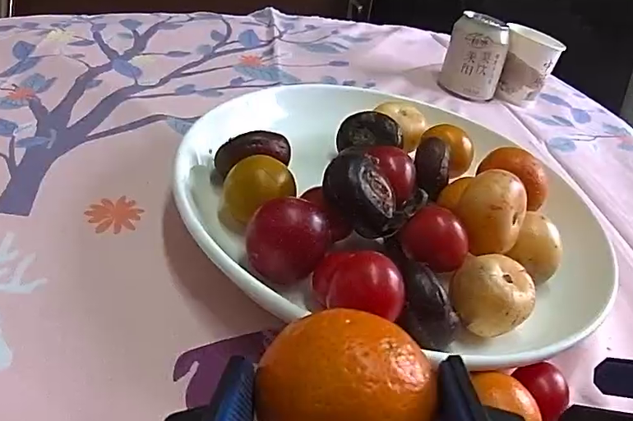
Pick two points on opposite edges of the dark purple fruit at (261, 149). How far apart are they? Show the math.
True size ~ 4.1 cm
Endpoints: (214, 161), (288, 143)
Size in the image = sqrt((288 - 214)**2 + (161 - 143)**2) = 76 px
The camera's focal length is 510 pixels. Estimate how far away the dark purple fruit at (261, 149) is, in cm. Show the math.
Distance = focal length * true size / size in the image = 510 * 4.1 / 76 = 27.5 cm
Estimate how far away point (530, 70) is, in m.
0.519
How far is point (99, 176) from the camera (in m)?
0.280
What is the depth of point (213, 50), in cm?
49.1
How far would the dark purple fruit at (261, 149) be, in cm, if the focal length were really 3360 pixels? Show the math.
Distance = focal length * true size / size in the image = 3360 * 4.1 / 76 = 181.3 cm
